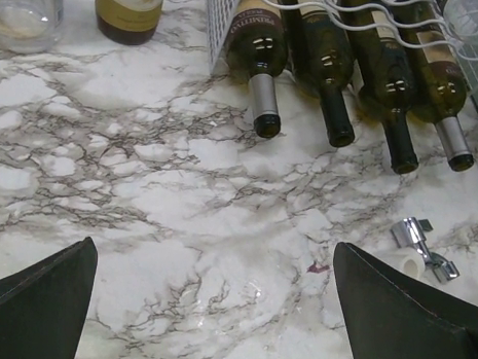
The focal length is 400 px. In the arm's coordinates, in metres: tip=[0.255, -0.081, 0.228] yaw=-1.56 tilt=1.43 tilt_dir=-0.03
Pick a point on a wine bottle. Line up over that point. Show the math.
Wine bottle: pixel (319, 46)
Going straight down, the gripper lands at: (142, 357)
Offset right in the image ≈ 0.161 m
Offset up in the image ≈ 0.351 m
Image right, in the arm's axes = (cos(yaw), sin(yaw)) = (cos(-1.56), sin(-1.56)) = (0.011, -1.000)
Image up, in the arm's axes = (-sin(yaw), cos(yaw)) = (1.000, 0.011)
Move = offset right × image right + offset up × image up = 0.161 × (0.011, -1.000) + 0.351 × (1.000, 0.011) = (0.353, -0.157) m
Goal = tip + move = (0.255, -0.081) + (0.353, -0.157) = (0.608, -0.238) m
Distance to move = √(0.353² + (-0.157)²) = 0.386 m
Already lined up (within 0.02 m)? 0.386 ≥ 0.02, so no
